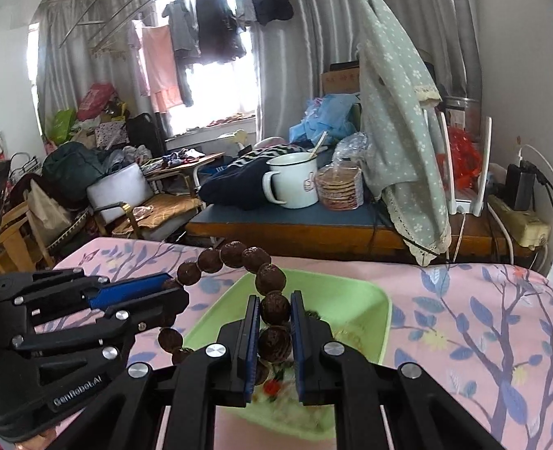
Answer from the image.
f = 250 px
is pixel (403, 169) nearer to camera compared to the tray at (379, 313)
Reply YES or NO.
NO

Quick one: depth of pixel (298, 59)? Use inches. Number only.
50

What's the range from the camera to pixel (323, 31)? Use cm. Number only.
115

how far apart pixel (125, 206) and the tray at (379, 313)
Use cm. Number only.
139

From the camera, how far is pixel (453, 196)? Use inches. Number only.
13

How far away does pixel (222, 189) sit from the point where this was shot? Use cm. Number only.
50

